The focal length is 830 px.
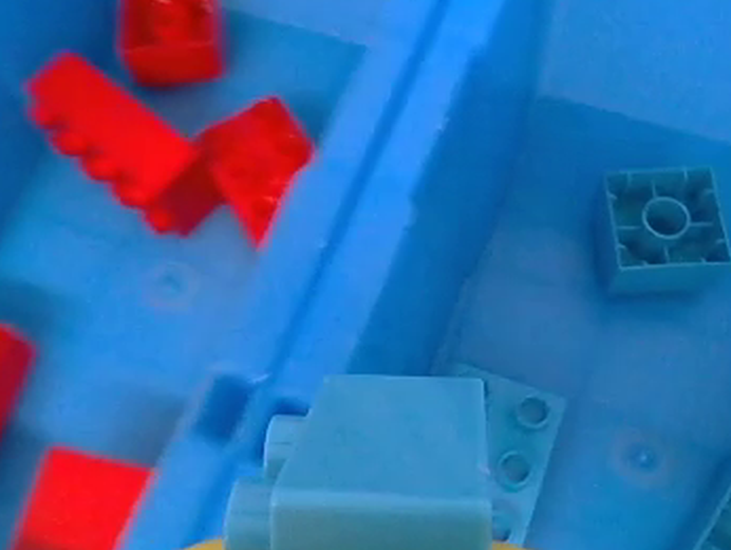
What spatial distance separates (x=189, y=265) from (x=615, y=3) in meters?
0.152

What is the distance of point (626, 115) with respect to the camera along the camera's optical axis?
0.906 ft

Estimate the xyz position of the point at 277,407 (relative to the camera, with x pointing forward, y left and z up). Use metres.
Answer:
(0.135, 0.014, -0.022)

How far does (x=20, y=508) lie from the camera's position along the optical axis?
0.787 feet

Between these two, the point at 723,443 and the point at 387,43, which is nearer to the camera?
the point at 387,43

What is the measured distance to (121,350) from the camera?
0.849 feet

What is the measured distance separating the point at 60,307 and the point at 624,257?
17.7 cm

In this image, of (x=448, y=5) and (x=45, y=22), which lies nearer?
(x=448, y=5)

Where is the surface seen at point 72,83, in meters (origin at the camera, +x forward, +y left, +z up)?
(0.262, 0.093, 0.061)

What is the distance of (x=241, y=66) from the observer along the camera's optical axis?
29.8cm

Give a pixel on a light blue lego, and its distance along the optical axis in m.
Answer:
[379, 506], 0.067 m

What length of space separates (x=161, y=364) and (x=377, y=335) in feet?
0.407

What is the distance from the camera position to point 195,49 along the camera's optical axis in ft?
0.914

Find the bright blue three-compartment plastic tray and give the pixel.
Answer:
(379, 189)

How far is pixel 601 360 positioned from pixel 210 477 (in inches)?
5.83

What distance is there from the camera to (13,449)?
248mm

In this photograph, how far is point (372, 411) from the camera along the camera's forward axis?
82mm

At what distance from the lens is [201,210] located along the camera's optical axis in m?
0.271

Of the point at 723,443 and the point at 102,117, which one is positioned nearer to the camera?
the point at 723,443
